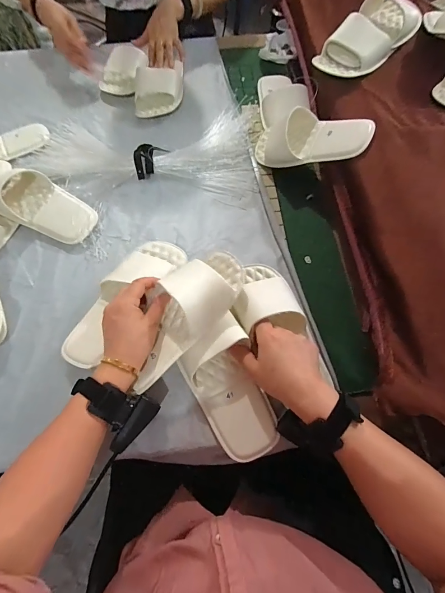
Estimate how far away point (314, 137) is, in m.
0.54
